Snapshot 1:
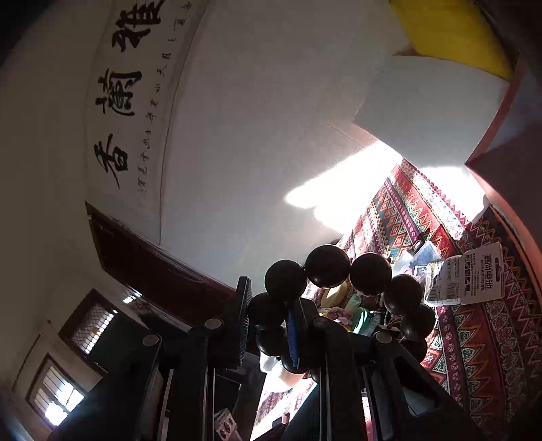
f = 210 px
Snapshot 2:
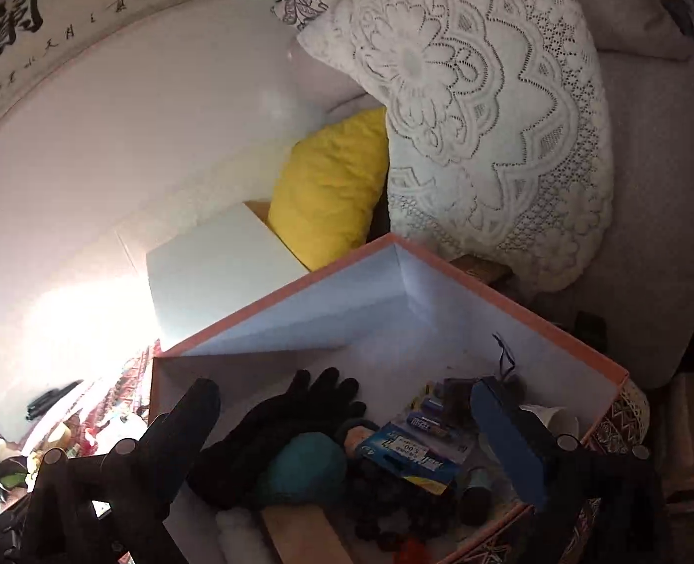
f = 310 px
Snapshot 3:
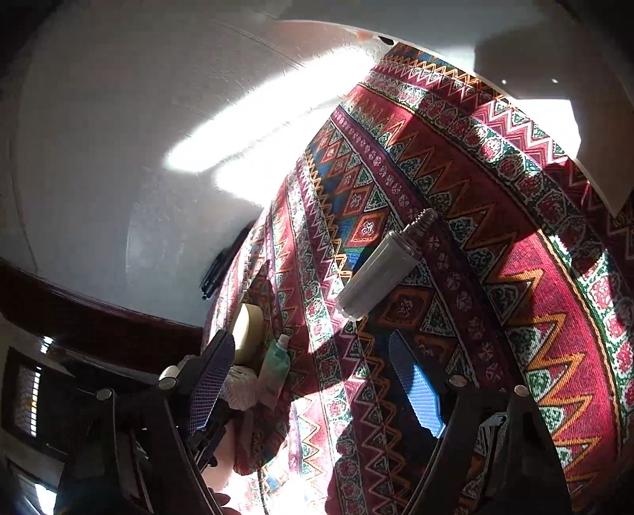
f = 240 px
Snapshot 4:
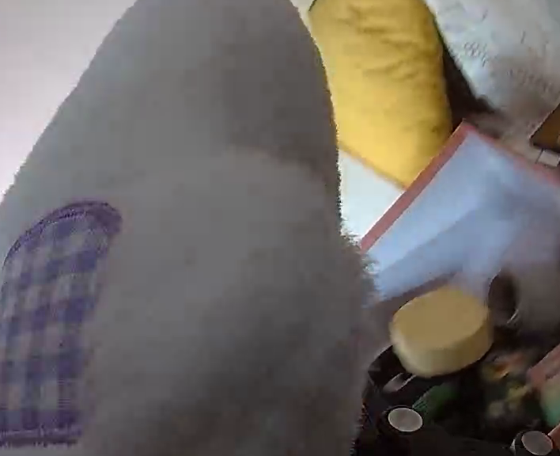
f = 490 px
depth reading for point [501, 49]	58.2 cm
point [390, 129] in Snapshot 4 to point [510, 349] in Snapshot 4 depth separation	36.2 cm
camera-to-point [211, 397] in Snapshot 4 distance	6.5 cm
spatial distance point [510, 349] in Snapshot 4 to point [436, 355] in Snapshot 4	7.2 cm
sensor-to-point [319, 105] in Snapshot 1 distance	61.7 cm
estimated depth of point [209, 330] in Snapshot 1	7.6 cm
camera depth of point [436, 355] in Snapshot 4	37.1 cm
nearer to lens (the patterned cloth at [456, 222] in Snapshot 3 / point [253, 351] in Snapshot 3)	the patterned cloth at [456, 222] in Snapshot 3
